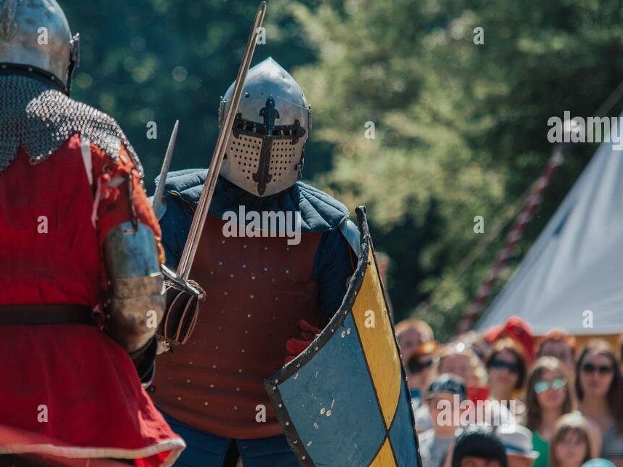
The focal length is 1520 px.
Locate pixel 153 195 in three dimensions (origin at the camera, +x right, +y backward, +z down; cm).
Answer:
(-50, -484, -12)

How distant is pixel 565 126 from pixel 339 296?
899 centimetres

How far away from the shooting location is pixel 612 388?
24.2ft

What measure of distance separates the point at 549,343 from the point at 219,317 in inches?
144

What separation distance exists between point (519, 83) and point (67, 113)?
12572mm

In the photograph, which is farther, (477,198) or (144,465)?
(477,198)

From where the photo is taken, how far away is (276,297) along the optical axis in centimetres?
488

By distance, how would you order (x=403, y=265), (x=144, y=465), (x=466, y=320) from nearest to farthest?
(x=144, y=465) < (x=466, y=320) < (x=403, y=265)

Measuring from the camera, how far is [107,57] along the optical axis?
29.2 m

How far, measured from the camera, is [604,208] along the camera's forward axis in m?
10.0

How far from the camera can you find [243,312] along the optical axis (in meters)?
4.86

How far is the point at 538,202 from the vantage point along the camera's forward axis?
13776mm

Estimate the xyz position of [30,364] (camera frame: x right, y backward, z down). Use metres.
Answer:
(-0.63, -3.37, 0.29)

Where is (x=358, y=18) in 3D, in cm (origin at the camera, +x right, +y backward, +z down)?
(63, -2065, -291)

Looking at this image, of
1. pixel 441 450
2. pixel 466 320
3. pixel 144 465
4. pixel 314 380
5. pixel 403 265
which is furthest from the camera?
pixel 403 265

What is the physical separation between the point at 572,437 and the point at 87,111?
396 centimetres

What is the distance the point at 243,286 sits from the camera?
487cm

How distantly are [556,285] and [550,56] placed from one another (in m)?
5.88

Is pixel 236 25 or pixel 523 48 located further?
pixel 236 25

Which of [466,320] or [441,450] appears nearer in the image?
[441,450]

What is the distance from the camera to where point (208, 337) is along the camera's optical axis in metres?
4.86

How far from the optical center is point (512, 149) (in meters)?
16.2

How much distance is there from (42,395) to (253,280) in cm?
160
